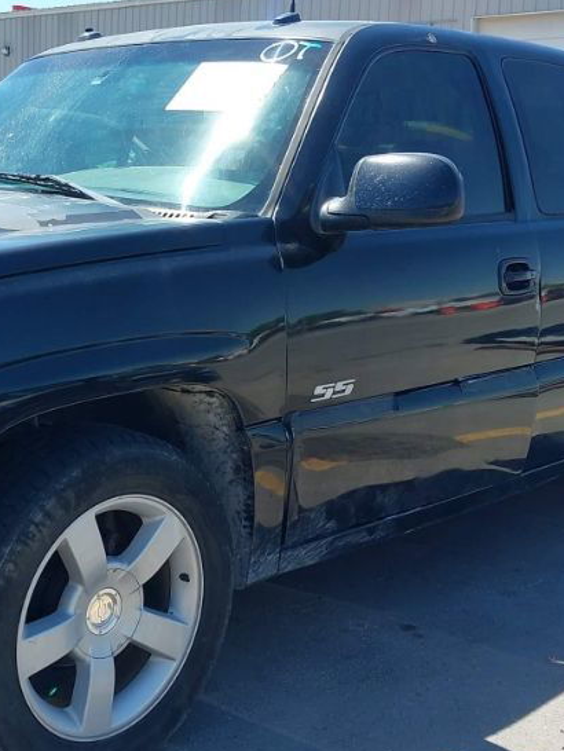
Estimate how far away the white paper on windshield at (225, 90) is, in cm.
354.7
